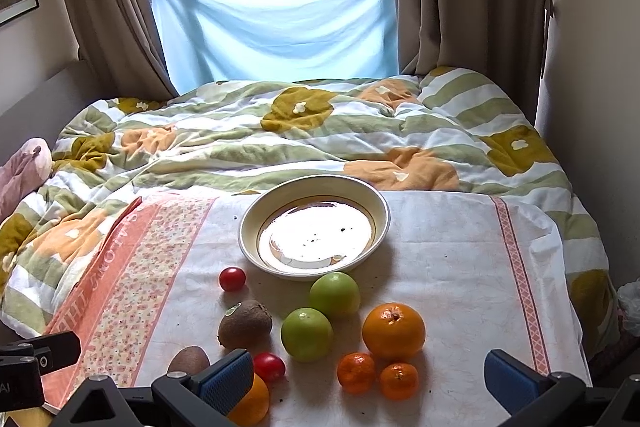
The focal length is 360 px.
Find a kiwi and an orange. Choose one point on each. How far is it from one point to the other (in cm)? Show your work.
Kiwi: at (246, 324), depth ~ 35.9 cm
Orange: at (394, 329), depth ~ 33.8 cm
Gap across the image ~ 15.1 cm
Depth gap = 35.9 - 33.8 = 2.1 cm
Total distance = sqrt(gap across the image**2 + depth gap**2) = sqrt(15.1**2 + 2.1**2) = 15.2 cm
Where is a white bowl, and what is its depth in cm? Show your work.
Position in the image: (340, 213)
Edge pixels: (240, 246), (388, 207)
Span in pixels = sqrt((388 - 240)**2 + (246 - 207)**2) = 153 px
True span ~ 20.1 cm
Distance = focal length * true span / span in pixels = 360 * 20.1 / 153 = 47.3 cm
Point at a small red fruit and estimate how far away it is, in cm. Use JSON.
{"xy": [232, 278], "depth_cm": 42.5}
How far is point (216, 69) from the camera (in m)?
1.495
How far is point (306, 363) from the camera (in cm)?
36.8
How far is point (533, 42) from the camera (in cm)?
113.8
